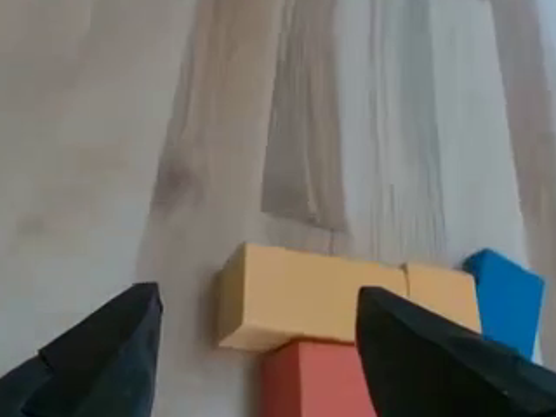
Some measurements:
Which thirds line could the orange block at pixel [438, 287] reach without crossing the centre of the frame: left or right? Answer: Right
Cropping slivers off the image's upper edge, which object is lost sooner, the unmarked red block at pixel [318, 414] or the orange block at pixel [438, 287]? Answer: The orange block
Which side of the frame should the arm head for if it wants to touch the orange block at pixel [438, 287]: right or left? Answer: Right
